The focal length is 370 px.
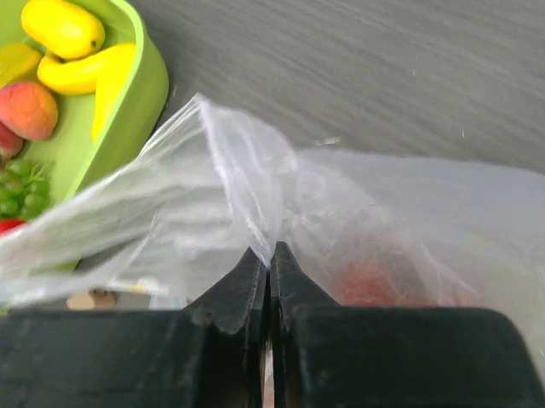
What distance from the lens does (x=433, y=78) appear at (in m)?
0.315

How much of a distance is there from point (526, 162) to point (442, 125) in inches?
2.71

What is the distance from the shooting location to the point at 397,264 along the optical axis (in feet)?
0.915

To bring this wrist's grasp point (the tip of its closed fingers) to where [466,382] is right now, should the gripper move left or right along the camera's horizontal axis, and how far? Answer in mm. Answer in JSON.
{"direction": "right", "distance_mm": 18}

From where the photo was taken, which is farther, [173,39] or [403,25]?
[173,39]

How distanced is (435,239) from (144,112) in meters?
0.296

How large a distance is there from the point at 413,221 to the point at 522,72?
0.149 m

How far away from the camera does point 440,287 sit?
271 millimetres

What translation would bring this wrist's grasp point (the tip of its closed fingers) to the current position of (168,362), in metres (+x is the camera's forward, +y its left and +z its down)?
(-0.118, 0.007, -0.004)

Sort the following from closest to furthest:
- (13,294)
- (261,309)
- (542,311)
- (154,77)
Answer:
(261,309) → (13,294) → (542,311) → (154,77)

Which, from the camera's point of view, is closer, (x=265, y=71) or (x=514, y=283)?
(x=514, y=283)

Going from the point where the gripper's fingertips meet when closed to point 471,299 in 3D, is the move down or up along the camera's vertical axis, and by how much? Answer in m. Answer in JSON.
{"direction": "down", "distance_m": 0.053}

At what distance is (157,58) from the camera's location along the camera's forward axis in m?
0.367

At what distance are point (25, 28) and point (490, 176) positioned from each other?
20.97 inches

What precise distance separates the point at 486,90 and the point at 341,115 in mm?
119

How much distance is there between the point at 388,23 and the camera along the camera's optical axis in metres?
0.336

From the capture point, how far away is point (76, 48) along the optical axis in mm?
420

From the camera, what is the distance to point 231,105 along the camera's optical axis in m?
0.381

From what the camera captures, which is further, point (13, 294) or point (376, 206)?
point (376, 206)

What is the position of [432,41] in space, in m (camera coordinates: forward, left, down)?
(0.320, -0.140, -0.143)

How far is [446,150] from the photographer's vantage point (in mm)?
302

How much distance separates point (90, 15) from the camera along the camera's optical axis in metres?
0.420

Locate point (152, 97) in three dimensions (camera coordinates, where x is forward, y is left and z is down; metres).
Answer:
(0.374, 0.122, -0.108)

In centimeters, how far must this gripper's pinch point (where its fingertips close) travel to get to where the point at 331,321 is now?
11.6

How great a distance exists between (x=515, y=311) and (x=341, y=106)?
8.53 inches

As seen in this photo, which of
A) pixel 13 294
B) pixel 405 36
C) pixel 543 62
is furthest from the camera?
pixel 405 36

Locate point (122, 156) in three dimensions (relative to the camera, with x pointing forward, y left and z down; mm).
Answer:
(375, 153, -48)
